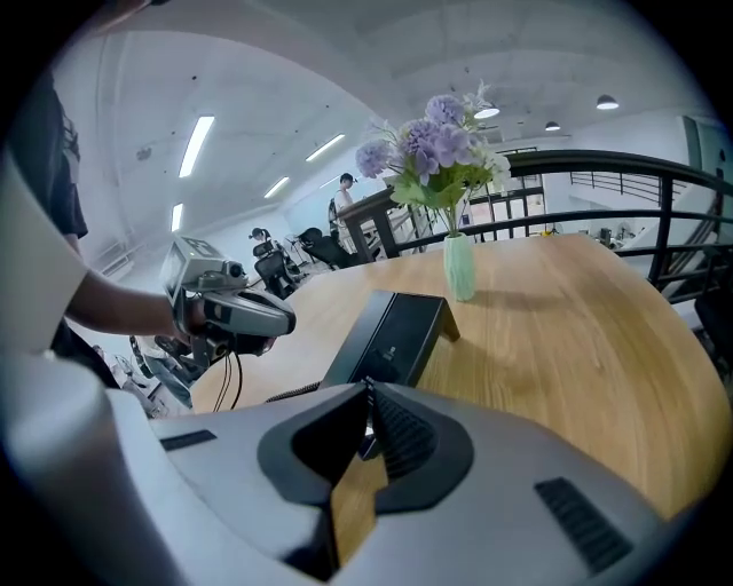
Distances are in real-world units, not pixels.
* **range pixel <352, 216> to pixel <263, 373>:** 68 cm.
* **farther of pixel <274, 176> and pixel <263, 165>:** Pixel <274, 176>.
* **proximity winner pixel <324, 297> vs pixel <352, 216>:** Pixel <324, 297>.
